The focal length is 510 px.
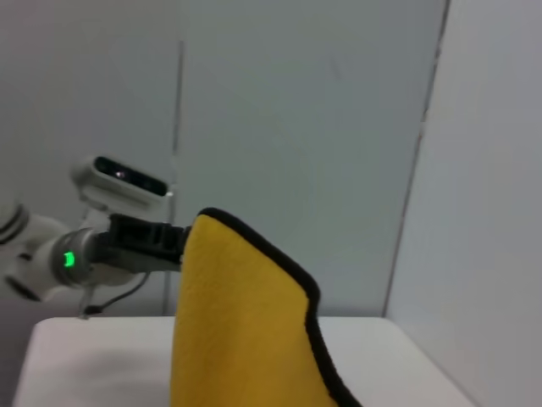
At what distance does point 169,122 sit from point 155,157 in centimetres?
5.4

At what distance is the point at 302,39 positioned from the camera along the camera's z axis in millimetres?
712

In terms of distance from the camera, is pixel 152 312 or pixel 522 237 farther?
pixel 152 312

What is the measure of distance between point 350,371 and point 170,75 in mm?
485

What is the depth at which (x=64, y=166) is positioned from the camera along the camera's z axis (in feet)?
2.33

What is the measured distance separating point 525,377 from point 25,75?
2.451 ft

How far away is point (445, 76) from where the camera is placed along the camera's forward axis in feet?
2.56

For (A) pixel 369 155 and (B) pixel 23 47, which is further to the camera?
(A) pixel 369 155

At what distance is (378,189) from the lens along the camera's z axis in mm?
835

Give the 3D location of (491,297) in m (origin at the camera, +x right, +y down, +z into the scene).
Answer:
(0.297, 0.128, 0.715)

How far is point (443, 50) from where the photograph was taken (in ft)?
2.57

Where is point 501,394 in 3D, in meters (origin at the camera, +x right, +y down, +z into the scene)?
(0.306, 0.258, 0.703)

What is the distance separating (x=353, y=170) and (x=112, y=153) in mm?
363

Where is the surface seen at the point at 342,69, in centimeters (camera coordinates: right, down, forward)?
(9.5, -19.5, 74.2)

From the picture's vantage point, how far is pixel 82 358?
0.67m

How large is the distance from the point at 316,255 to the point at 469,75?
0.36 metres

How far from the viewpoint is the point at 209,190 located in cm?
76.3

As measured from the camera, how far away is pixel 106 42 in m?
0.66

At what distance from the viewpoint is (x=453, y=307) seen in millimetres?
790

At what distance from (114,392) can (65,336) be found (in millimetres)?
135
